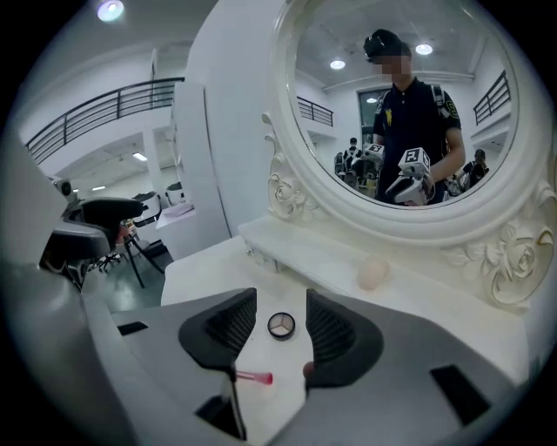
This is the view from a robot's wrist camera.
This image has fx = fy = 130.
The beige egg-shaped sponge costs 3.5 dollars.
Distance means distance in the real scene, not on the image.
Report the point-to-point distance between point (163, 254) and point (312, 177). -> ~91.0 in
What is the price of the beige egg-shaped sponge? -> The sponge costs 3.5 dollars.
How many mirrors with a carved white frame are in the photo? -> There is one mirror with a carved white frame.
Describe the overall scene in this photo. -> A gripper with two dark fingers reaches over a white vanity table, where a small round item with a dark rim, a pinkish-red handled item and a beige egg-shaped object are lying. An ornate white mirror behind the table reflects a person in a dark cap and dark shirt holding a device. To the left, a bright white room opens up with a dark railing on an upper level.
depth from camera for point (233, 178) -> ~29.8 in
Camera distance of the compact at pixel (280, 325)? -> ~7.9 in
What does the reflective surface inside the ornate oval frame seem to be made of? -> It seems to be made of mirrored glass.
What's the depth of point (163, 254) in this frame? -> ~61.3 in
